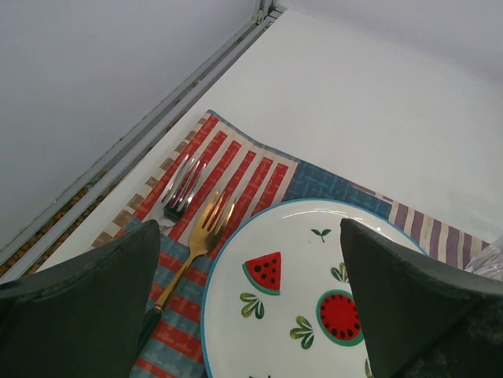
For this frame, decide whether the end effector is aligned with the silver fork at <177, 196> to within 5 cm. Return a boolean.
False
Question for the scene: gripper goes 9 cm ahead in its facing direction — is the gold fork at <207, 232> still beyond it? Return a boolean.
False
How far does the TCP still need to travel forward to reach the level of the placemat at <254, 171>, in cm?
The placemat at <254, 171> is 13.6 cm ahead.
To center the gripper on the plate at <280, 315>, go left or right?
I'm going with right.
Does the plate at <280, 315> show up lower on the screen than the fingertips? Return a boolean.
True.
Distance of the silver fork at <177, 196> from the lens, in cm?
It's 27.6 cm away.
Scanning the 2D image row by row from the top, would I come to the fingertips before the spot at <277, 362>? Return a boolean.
True.
